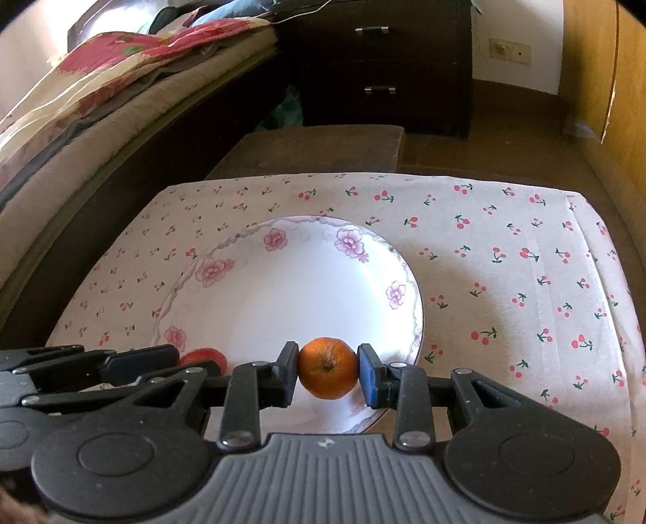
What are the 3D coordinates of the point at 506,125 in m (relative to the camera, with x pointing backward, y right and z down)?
(-0.865, 0.679, -0.576)

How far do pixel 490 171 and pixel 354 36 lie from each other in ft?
1.80

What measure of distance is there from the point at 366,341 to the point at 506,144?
3.141 feet

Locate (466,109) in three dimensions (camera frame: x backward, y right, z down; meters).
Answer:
(-0.731, 0.429, -0.517)

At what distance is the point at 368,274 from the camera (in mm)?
216

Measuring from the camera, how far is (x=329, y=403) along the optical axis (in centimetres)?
16.9

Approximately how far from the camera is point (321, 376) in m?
0.13

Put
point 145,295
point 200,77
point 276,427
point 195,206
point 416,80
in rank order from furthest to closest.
point 416,80
point 200,77
point 195,206
point 145,295
point 276,427

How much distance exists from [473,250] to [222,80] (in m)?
0.65

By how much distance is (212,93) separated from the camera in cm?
53.2

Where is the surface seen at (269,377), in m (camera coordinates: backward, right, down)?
(-0.102, -0.020, 0.035)

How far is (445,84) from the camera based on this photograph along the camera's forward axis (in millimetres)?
692

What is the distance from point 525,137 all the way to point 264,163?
966 millimetres

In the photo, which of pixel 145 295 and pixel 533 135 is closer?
pixel 145 295

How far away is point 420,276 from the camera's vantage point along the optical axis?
225 mm

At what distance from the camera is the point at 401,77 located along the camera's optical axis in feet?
2.36

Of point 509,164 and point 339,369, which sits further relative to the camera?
point 509,164

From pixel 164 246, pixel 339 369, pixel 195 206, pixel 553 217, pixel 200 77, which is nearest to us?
pixel 339 369

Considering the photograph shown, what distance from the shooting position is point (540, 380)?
0.501 feet

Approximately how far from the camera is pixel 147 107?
0.38 metres

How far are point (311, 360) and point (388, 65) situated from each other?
0.89 m

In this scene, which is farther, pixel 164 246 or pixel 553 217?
pixel 164 246

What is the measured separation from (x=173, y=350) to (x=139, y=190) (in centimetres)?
36.7
